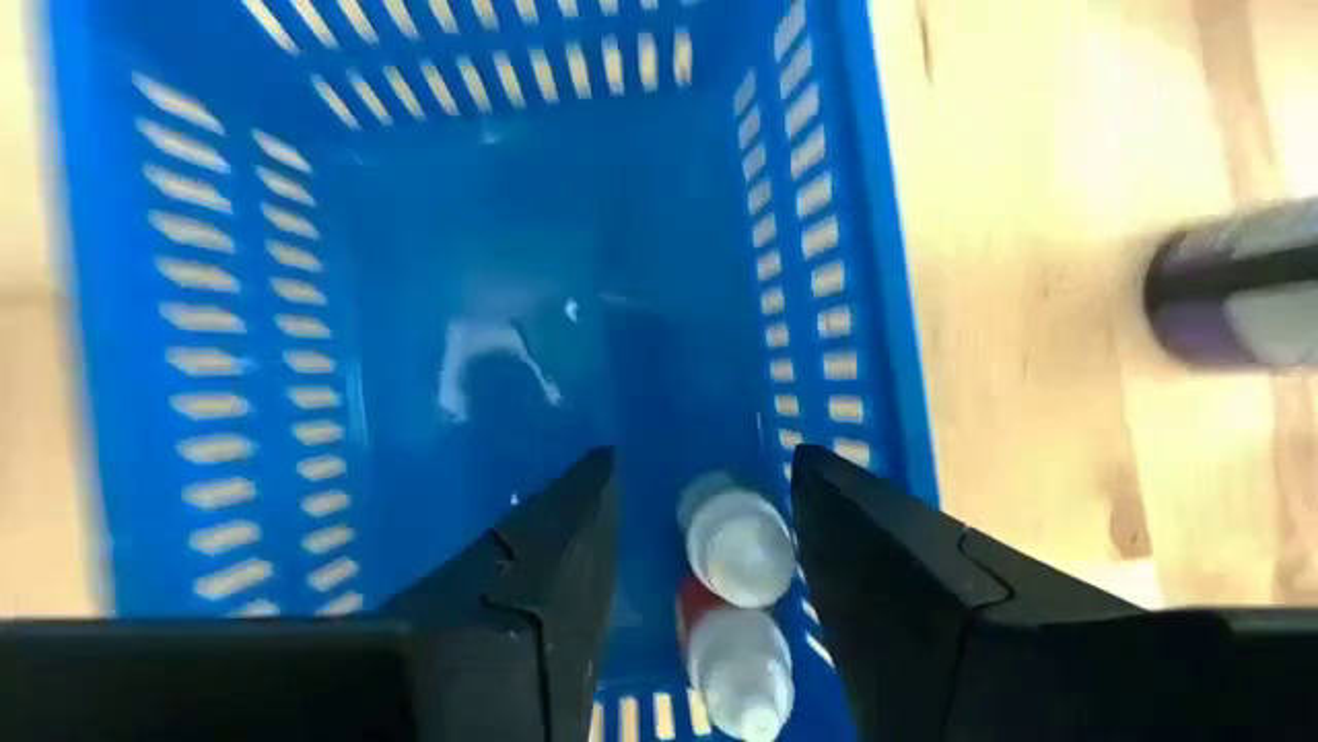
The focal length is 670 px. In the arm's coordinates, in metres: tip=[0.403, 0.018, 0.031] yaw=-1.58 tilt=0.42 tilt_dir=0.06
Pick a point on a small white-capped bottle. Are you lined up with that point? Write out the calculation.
Small white-capped bottle: at (734, 526)
Where the gripper would land: (710, 464)
Offset right in the picture ≈ 0.002 m
Offset up in the picture ≈ -0.007 m
Picture right, in the arm's axes = (cos(yaw), sin(yaw)) = (cos(-1.58), sin(-1.58)) = (-0.009, -1.000)
Picture up, in the arm's axes = (-sin(yaw), cos(yaw)) = (1.000, -0.009)
Move = offset right × picture right + offset up × picture up = 0.002 × (-0.009, -1.000) + (-0.007) × (1.000, -0.009) = (-0.007, -0.002) m
New position = tip + move = (0.403, 0.018) + (-0.007, -0.002) = (0.396, 0.016) m
Length of the move = √((-0.007)² + (-0.002)²) = 0.007 m
Lined up (within 0.02 m)? 0.007 < 0.02, so yes
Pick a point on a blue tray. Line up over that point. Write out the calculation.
Blue tray: at (487, 235)
Where the gripper would land: (710, 464)
Offset right in the picture ≈ -0.048 m
Offset up in the picture ≈ 0.049 m
Picture right, in the arm's axes = (cos(yaw), sin(yaw)) = (cos(-1.58), sin(-1.58)) = (-0.009, -1.000)
Picture up, in the arm's axes = (-sin(yaw), cos(yaw)) = (1.000, -0.009)
Move = offset right × picture right + offset up × picture up = -0.048 × (-0.009, -1.000) + 0.049 × (1.000, -0.009) = (0.049, 0.048) m
New position = tip + move = (0.403, 0.018) + (0.049, 0.048) = (0.452, 0.066) m
Length of the move = √(0.049² + 0.048²) = 0.069 m
Lined up to begin with (within 0.02 m)? 0.069 ≥ 0.02, so no
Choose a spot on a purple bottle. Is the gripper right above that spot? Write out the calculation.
Purple bottle: at (1232, 268)
Where the gripper would land: (710, 464)
Offset right in the picture ≈ 0.101 m
Offset up in the picture ≈ 0.039 m
Picture right, in the arm's axes = (cos(yaw), sin(yaw)) = (cos(-1.58), sin(-1.58)) = (-0.009, -1.000)
Picture up, in the arm's axes = (-sin(yaw), cos(yaw)) = (1.000, -0.009)
Move = offset right × picture right + offset up × picture up = 0.101 × (-0.009, -1.000) + 0.039 × (1.000, -0.009) = (0.038, -0.101) m
New position = tip + move = (0.403, 0.018) + (0.038, -0.101) = (0.441, -0.083) m
Length of the move = √(0.038² + (-0.101)²) = 0.108 m
Lined up (within 0.02 m)? 0.108 ≥ 0.02, so no
